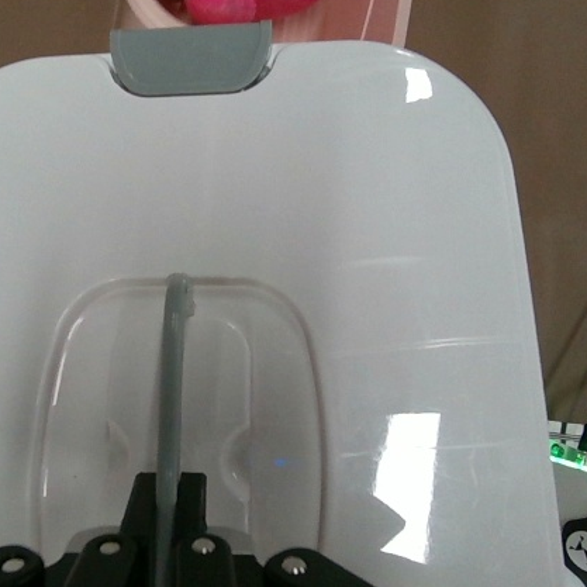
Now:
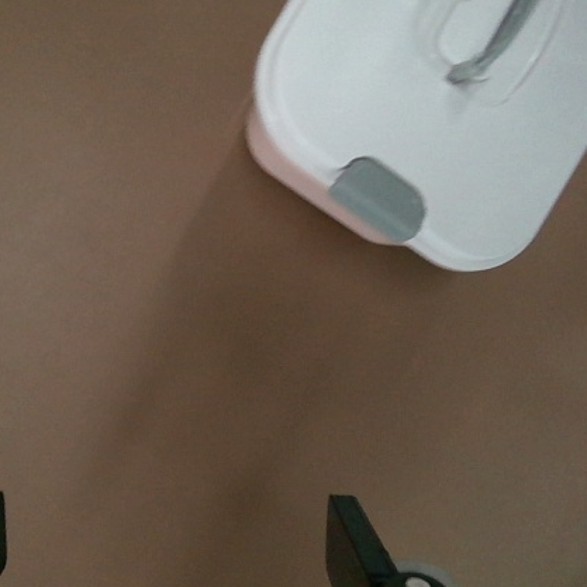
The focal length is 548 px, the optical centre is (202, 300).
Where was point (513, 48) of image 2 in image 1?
out of view
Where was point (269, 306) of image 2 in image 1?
hidden
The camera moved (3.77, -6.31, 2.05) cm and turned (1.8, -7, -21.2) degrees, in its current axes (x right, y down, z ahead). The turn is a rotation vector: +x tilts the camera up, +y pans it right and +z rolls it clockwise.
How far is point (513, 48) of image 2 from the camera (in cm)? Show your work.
Match in image 1: out of view, so can't triangulate
Depth by eye: about 37.6 cm
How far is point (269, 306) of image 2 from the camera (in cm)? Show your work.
Match in image 1: hidden, so can't triangulate
Depth by eye: about 50.5 cm
